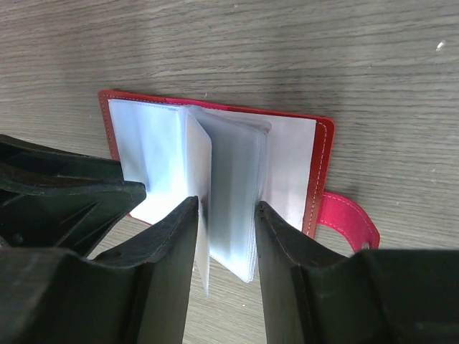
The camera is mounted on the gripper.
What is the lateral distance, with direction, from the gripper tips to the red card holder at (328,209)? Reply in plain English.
The off-center distance of the red card holder at (328,209) from the gripper centerline is 5.7 cm to the right.
